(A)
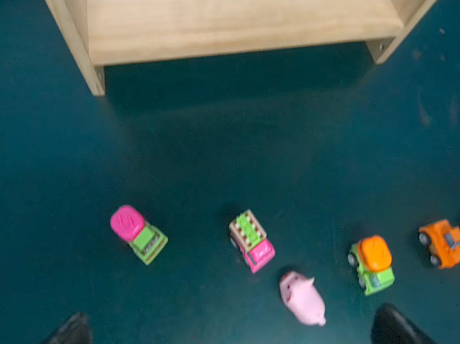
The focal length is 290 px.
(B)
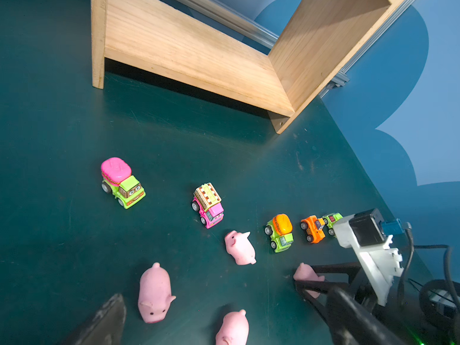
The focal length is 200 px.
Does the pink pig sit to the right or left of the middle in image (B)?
Left
